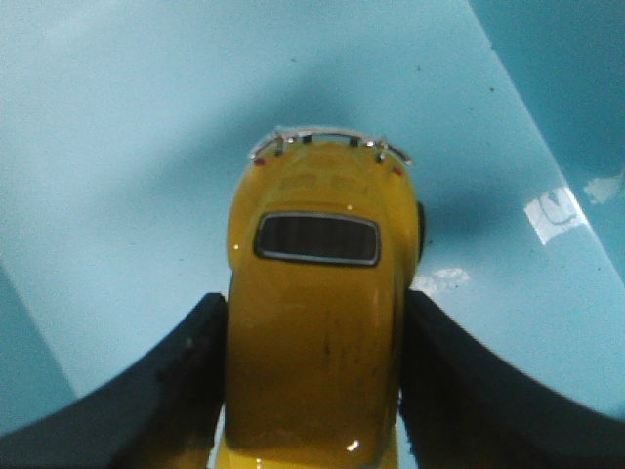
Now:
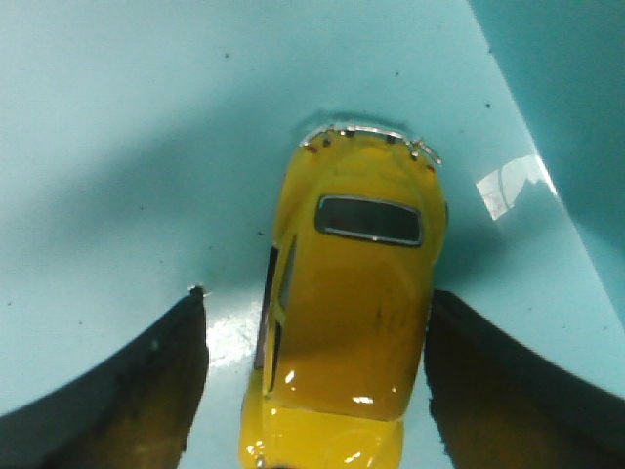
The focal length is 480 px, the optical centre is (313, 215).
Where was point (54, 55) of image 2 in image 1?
[168, 62]
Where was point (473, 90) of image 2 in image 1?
[476, 77]
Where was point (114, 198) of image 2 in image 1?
[207, 165]
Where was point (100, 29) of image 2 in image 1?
[200, 43]
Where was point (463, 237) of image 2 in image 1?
[472, 193]
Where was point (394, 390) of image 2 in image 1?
moved
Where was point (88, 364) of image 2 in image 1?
[185, 291]
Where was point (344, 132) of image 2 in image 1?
moved
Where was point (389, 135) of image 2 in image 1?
moved
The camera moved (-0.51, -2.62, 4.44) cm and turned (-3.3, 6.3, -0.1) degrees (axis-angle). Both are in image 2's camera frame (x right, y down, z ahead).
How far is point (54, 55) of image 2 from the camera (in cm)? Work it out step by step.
In image 1: (168, 62)
Lens distortion: small
Without the rotation = (168, 62) rotated by (3.3, -6.3, 0.1) degrees = (105, 24)
Parallax in x = 105 − 54 = 51 px
Pixels from centre = 105 − 313 = -208 px
Depth = (focal length × move right − pixels from centre × move ahead) / parallax = (480 × (-0.51) − (-208) × 4.44) / 51 = (-244.8 − (-923.52)) / 51 = 678.72 / 51 = 13.3 cm
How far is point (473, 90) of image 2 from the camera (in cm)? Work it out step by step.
In image 1: (476, 77)
Lens distortion: small
Without the rotation = (476, 77) rotated by (3.3, -6.3, 0.1) degrees = (422, 52)
Parallax in x = 422 − 473 = -51 px
Pixels from centre = 422 − 313 = 109 px
Depth = (focal length × move right − pixels from centre × move ahead) / parallax = (480 × (-0.51) − 109 × 4.44) / (-51) = (-244.8 − 483.96) / (-51) = -728.76 / (-51) = 14.3 cm
